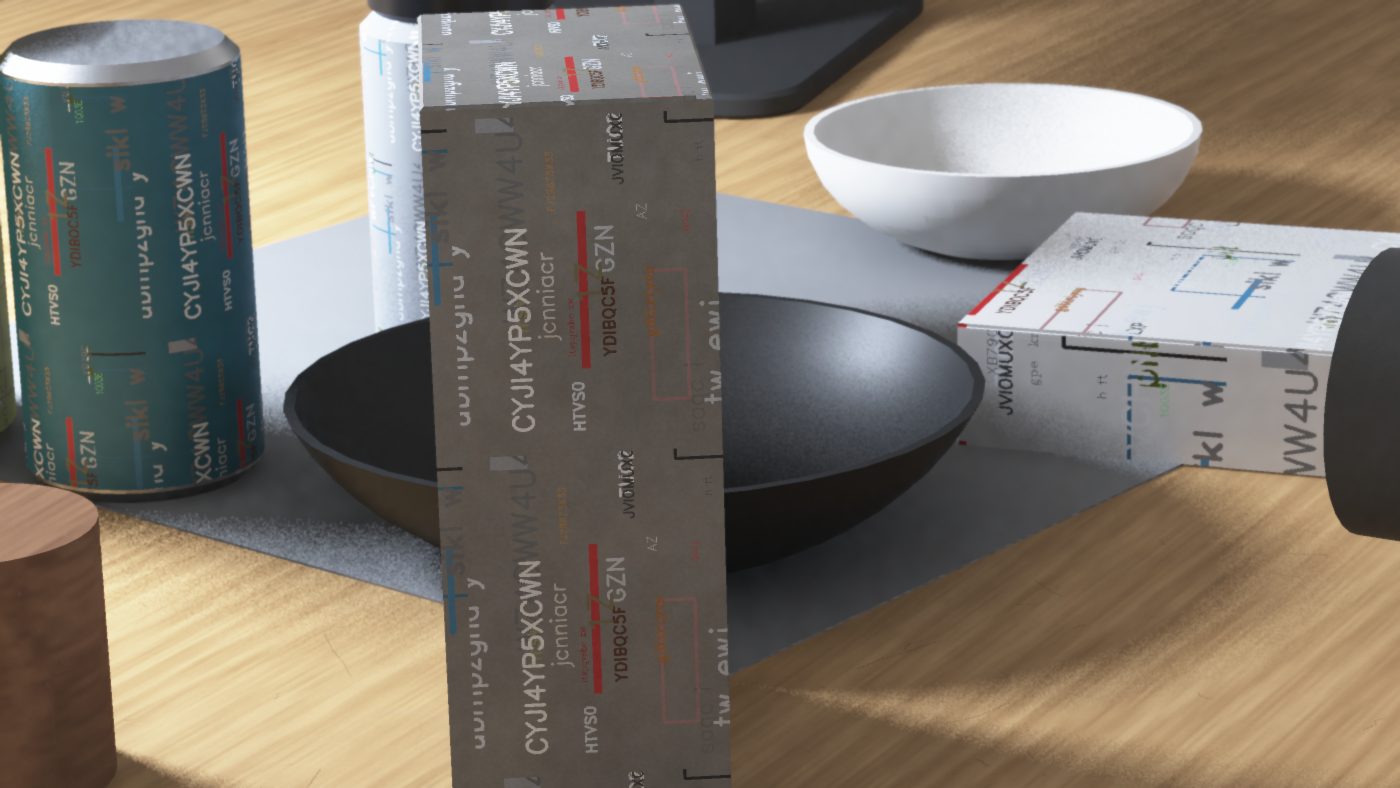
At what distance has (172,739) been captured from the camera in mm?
927

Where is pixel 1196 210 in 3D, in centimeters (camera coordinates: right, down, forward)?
(16.9, -6.2, 136.0)

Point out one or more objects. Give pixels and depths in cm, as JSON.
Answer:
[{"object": "can", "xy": [132, 258], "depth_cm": 106.5}, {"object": "box", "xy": [576, 397], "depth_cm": 83.4}]

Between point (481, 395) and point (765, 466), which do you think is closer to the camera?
point (481, 395)

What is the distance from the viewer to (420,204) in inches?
46.01

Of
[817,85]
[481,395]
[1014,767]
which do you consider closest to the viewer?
[481,395]

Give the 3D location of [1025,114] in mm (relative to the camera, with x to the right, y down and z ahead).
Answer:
(112, -96, 1378)

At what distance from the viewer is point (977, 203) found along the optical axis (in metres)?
1.263

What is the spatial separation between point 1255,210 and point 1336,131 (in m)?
0.118

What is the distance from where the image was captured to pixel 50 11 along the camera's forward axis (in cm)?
173.2

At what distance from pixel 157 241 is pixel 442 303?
0.845ft

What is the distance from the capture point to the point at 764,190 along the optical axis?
1.401 meters

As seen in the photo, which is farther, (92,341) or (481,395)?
(92,341)

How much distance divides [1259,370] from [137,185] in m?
0.306

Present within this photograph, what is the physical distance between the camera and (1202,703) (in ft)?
3.055

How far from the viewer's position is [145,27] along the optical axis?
43.21 inches

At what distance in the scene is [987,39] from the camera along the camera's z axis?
5.342 ft

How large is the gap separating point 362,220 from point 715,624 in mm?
547
